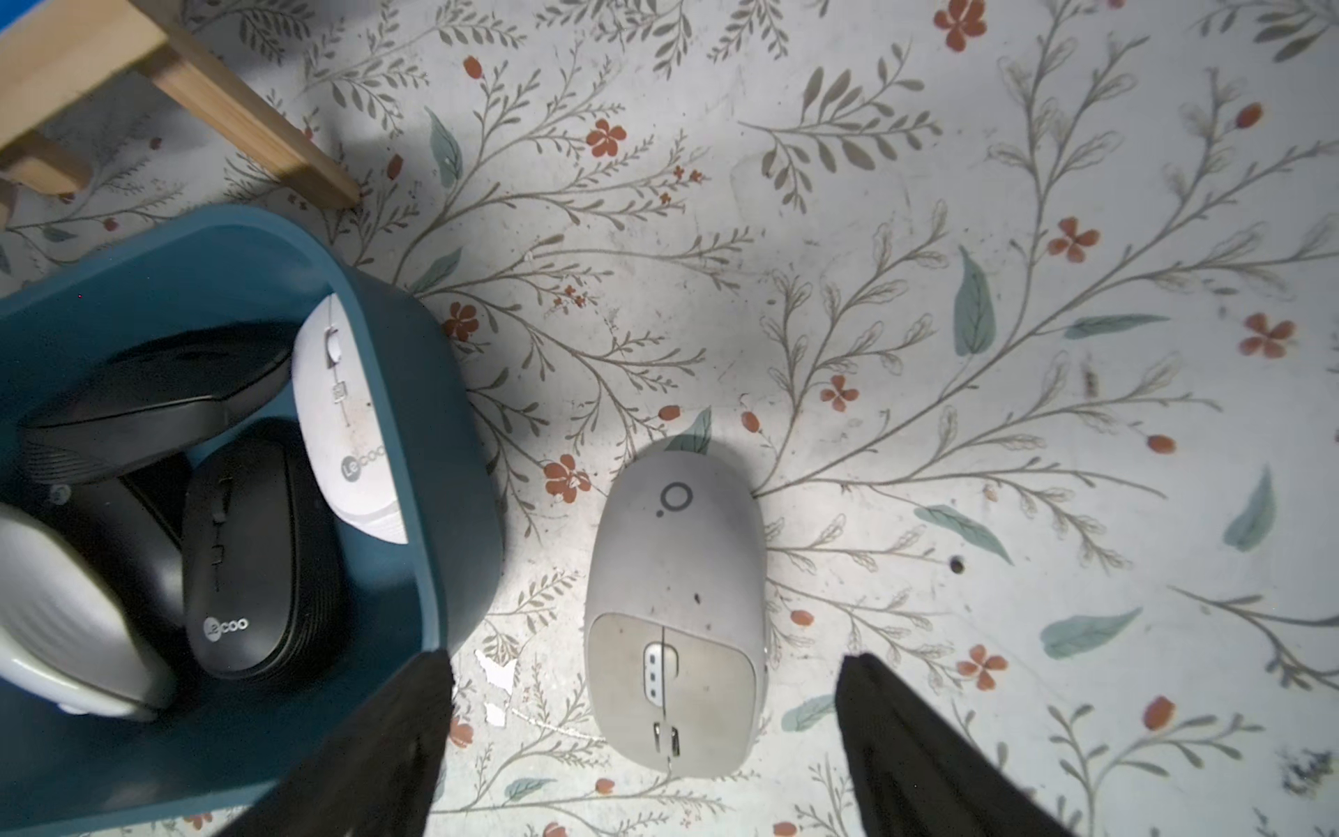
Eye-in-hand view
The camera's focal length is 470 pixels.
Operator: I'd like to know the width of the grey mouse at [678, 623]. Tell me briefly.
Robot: The true width of the grey mouse at [678, 623] is 6.0 centimeters.
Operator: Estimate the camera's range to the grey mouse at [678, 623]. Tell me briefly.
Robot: Along the camera's viewing axis, the grey mouse at [678, 623] is 14.6 centimeters out.
